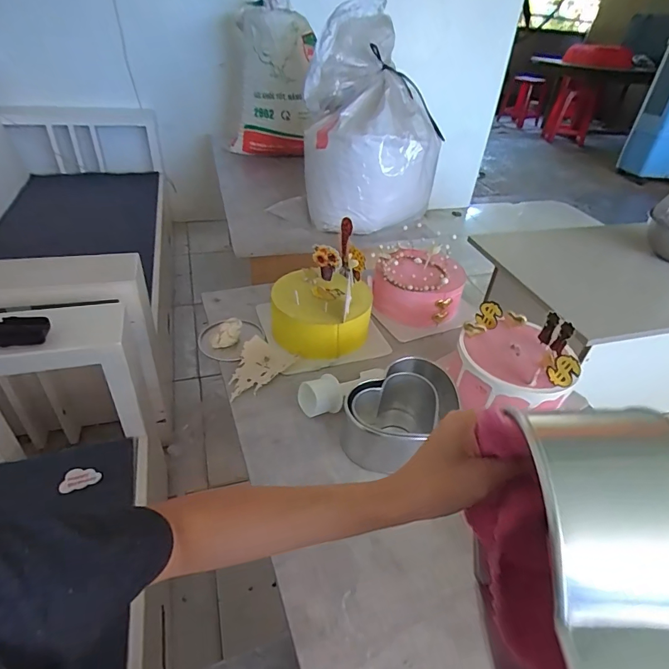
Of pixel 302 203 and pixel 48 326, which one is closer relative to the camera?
pixel 48 326

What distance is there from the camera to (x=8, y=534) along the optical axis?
0.773 ft

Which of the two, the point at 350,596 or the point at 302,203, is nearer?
the point at 350,596

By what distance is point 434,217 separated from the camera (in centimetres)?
246.1

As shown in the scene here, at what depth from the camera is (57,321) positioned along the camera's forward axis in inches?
27.18

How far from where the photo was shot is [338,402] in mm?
638

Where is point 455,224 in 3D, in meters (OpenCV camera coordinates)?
(0.728, -0.662, 2.550)

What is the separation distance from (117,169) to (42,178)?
279mm

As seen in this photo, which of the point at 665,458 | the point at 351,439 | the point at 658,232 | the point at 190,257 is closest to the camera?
the point at 665,458

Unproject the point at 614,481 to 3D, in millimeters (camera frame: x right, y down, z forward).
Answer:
(152, 80, 231)

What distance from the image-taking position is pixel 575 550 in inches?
8.85

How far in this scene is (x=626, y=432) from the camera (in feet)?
0.76

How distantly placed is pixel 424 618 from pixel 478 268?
60.88 inches

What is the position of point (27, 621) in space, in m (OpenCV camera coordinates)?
(-0.168, 0.156, 0.231)

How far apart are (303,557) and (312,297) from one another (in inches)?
16.33

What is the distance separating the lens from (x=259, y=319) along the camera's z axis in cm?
85.0

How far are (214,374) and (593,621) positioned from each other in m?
1.28

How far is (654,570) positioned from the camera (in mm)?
220

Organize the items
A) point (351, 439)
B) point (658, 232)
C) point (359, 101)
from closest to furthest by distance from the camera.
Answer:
1. point (351, 439)
2. point (359, 101)
3. point (658, 232)

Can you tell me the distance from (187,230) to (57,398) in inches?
53.28

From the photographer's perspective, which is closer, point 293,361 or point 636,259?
point 293,361

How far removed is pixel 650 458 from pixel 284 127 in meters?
1.54

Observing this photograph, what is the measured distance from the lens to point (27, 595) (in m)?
0.23
